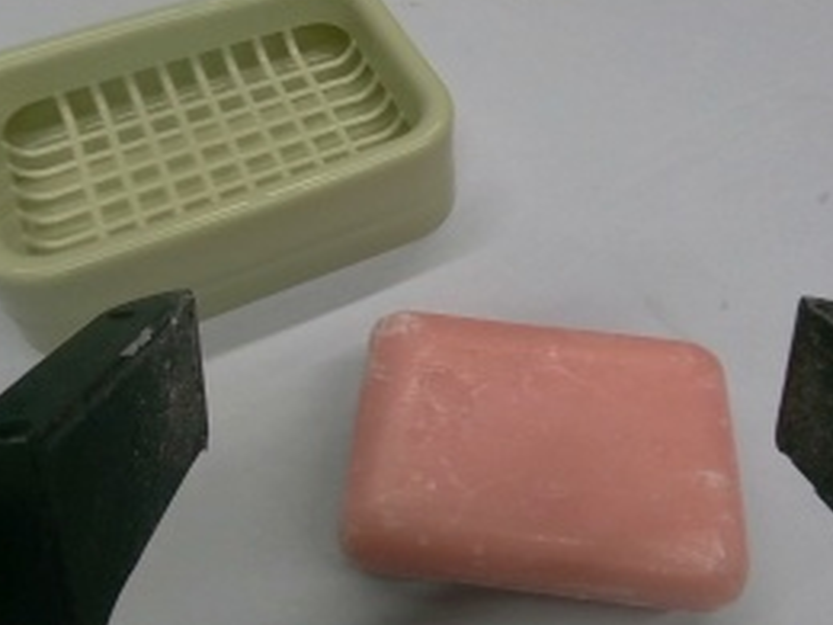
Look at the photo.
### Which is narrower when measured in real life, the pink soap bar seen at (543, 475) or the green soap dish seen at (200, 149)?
pink soap bar

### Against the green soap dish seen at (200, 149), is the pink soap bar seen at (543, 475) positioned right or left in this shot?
right

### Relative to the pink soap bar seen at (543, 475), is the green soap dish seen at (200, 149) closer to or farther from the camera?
farther

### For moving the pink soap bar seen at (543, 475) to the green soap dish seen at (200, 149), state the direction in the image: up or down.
up

